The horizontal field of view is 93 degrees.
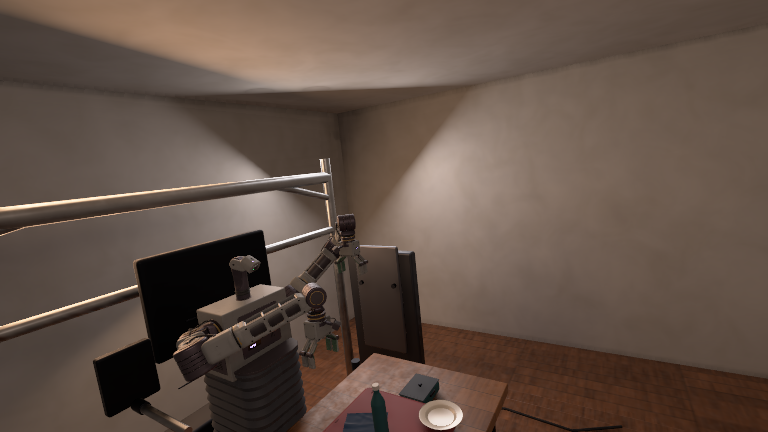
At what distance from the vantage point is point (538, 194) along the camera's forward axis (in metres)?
3.39

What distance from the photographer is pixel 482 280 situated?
3832mm

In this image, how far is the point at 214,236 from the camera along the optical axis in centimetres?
306.2

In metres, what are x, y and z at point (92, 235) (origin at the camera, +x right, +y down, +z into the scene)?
(-1.886, 0.126, 2.346)

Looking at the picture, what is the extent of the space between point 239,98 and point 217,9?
1.73 meters

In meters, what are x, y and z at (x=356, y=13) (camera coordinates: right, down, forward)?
(-0.122, -0.900, 1.612)

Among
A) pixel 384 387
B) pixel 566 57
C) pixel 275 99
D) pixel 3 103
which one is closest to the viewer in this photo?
pixel 384 387

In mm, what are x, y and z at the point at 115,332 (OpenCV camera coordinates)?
(-1812, 786, 2447)

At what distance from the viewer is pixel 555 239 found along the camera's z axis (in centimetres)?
338.4

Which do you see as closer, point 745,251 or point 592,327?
point 745,251

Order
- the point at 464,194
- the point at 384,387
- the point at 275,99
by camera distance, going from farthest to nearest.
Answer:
the point at 464,194
the point at 275,99
the point at 384,387

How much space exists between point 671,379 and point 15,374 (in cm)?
443.9

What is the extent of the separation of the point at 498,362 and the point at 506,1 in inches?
114.96

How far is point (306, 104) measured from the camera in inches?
143.67

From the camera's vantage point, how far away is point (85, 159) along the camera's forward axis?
2319mm

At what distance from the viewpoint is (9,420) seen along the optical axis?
2015 mm

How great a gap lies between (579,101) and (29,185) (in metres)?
3.93

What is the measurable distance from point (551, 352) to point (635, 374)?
657 millimetres

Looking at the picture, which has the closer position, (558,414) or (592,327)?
(558,414)

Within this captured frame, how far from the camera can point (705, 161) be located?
8.968 ft

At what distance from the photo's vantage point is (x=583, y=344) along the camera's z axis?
3414 millimetres

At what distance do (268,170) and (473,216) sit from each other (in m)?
2.12

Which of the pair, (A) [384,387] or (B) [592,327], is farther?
(B) [592,327]
